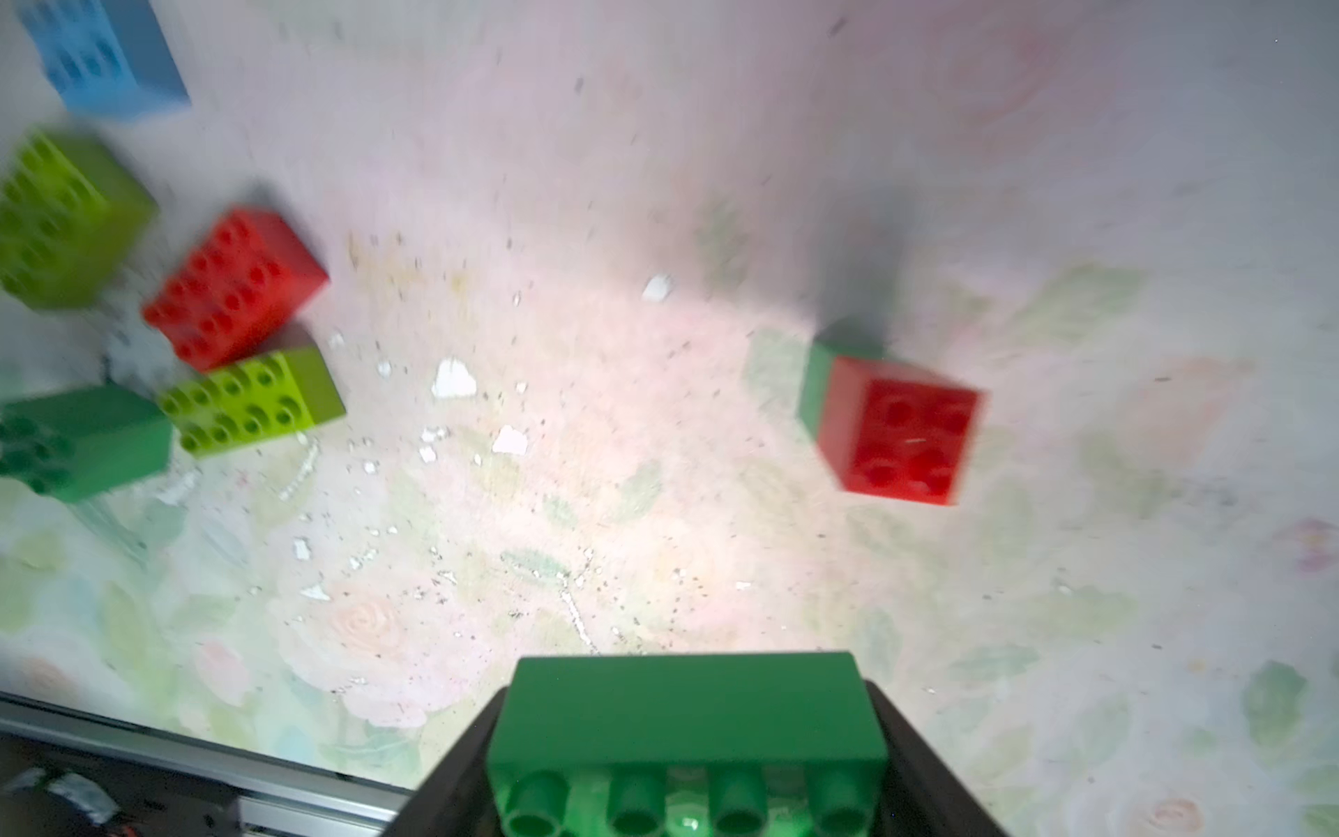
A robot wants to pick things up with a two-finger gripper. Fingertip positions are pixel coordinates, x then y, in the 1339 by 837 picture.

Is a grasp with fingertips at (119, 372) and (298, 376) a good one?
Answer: No

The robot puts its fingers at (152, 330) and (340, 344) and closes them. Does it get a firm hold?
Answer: Yes

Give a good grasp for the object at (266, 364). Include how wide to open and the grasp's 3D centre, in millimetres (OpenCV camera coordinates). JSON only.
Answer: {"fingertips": [[205, 229], [297, 448]], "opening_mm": 89, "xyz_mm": [-183, -35, 204]}

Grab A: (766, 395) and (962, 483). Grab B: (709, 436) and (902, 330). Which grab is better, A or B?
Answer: A

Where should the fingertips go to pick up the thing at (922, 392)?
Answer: [[819, 299], [909, 526]]

